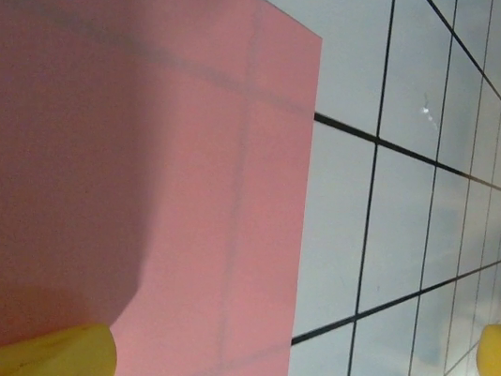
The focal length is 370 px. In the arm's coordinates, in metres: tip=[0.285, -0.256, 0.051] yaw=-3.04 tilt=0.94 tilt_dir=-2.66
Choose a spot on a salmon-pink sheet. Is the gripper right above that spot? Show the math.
Salmon-pink sheet: at (153, 101)
Going straight down, the gripper lands at: (189, 300)
Error right in the image ≈ -0.009 m
Error up in the image ≈ 0.061 m
Image right, in the arm's axes = (cos(yaw), sin(yaw)) = (cos(-3.04), sin(-3.04)) = (-0.995, -0.101)
Image up, in the arm's axes = (-sin(yaw), cos(yaw)) = (0.101, -0.995)
Move = error right × image right + error up × image up = -0.009 × (-0.995, -0.101) + 0.061 × (0.101, -0.995) = (0.015, -0.060) m
Goal = tip + move = (0.285, -0.256) + (0.015, -0.060) = (0.300, -0.316) m
Distance to move = √(0.015² + (-0.060)²) = 0.062 m
Lined up (within 0.02 m)? 0.062 ≥ 0.02, so no
